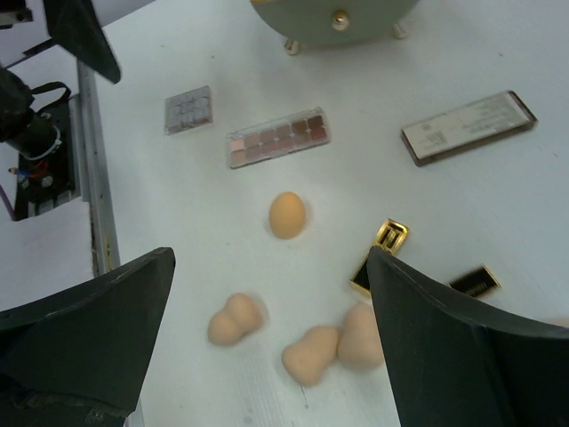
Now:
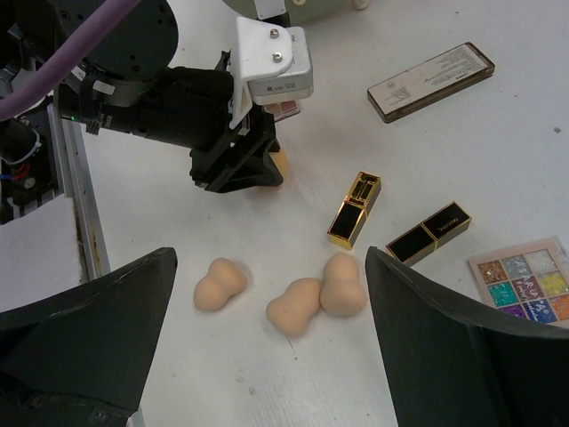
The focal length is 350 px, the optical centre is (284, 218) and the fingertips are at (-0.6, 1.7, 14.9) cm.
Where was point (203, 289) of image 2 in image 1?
[217, 322]
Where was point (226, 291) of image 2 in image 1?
[240, 327]
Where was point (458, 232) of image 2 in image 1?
[485, 297]
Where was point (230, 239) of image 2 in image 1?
[249, 272]
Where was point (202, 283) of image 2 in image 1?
[217, 316]
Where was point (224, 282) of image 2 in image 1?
[239, 318]
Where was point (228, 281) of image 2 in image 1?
[244, 317]
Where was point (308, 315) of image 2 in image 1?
[324, 364]
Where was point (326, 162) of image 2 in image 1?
[353, 203]
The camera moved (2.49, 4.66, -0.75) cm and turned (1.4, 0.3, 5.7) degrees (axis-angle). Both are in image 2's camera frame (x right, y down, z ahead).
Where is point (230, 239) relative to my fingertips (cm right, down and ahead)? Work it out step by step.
Match in image 1: (249, 272)
Lens distortion: small
Without the rotation = (249, 272) rotated by (-1.4, -0.3, -5.7) degrees = (253, 284)
Disparity in y = 284 − 239 = 45 px
Pixels from centre = 284 − 218 = 66 px
Depth = (focal length × move down − pixels from centre × move ahead) / disparity = (350 × 4.66 − 66 × (-0.75)) / 45 = (1631 − (-49.5)) / 45 = 1680.5 / 45 = 37.3 cm
Right of the camera = (x − centre x) × depth / focal length = (230 − 284) × 37.3 / 350 = -5.8 cm
Down from the camera = (y − centre y) × depth / focal length = (239 − 218) × 37.3 / 350 = 2.2 cm
From the fingertips = (right, down, depth) − fingertips = (-5.8, 2.2, 37.3) − (-0.6, 1.7, 14.9) = (-5.2, 0.5, 22.4) cm
Between the fingers? no
